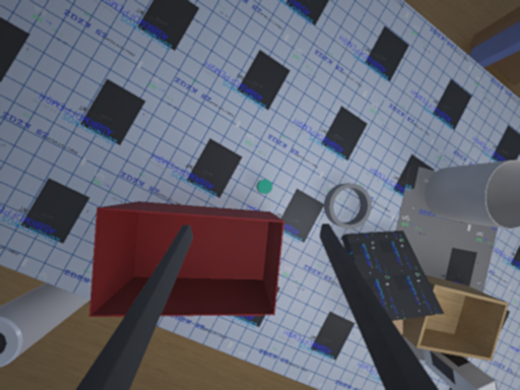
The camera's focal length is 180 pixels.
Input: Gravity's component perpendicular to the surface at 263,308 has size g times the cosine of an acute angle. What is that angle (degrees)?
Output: 90°
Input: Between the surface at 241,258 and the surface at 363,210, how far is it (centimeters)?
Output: 27.4 cm
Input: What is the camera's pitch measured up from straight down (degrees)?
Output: 9°
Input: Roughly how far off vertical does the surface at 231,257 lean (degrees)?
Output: 90°
